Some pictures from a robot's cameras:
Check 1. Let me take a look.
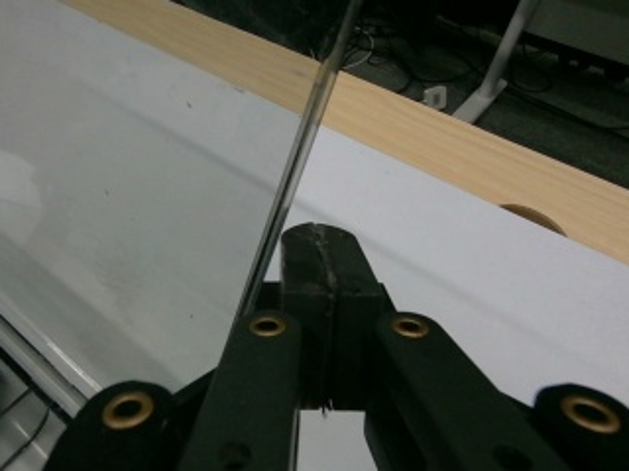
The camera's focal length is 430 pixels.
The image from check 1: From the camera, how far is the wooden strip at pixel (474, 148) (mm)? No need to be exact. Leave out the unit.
306

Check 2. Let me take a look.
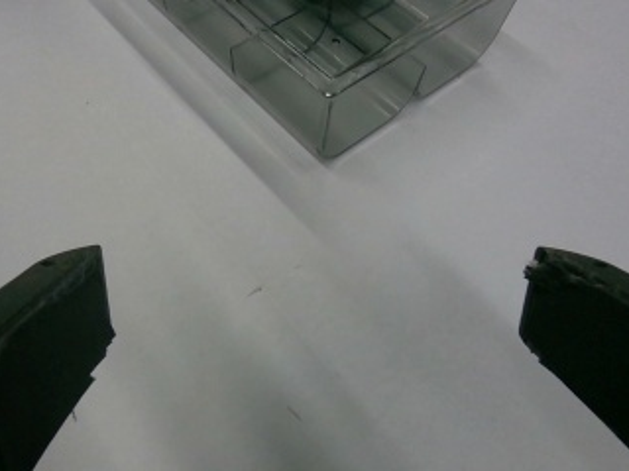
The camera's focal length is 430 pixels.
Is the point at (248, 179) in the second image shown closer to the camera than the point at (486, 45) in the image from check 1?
Yes.

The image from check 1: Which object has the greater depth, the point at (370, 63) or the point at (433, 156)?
point at (370, 63)

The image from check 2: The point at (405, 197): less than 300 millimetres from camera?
Yes.

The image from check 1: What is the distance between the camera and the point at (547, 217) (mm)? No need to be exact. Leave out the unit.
270

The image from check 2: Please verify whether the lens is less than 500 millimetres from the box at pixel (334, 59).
Yes.

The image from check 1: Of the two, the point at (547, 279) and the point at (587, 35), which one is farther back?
point at (587, 35)

